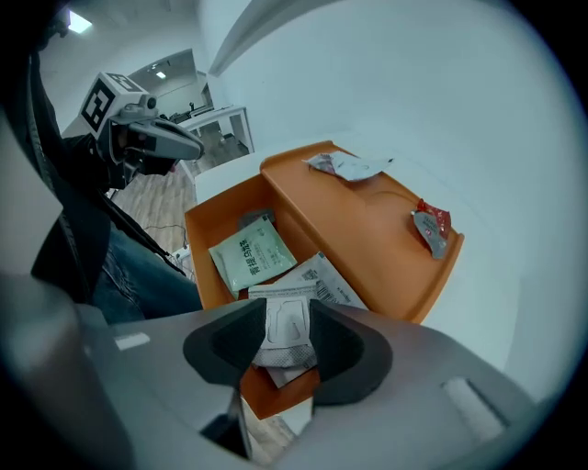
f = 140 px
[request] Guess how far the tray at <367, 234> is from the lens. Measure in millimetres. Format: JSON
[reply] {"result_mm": 118}
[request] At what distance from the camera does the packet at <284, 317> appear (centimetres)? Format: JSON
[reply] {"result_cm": 12.8}
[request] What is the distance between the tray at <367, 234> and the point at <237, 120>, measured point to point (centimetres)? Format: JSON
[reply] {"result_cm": 239.1}
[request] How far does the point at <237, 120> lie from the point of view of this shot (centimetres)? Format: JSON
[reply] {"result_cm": 163.6}
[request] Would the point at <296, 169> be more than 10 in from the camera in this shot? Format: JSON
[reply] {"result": false}
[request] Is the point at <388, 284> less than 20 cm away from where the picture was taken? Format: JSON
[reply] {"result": true}
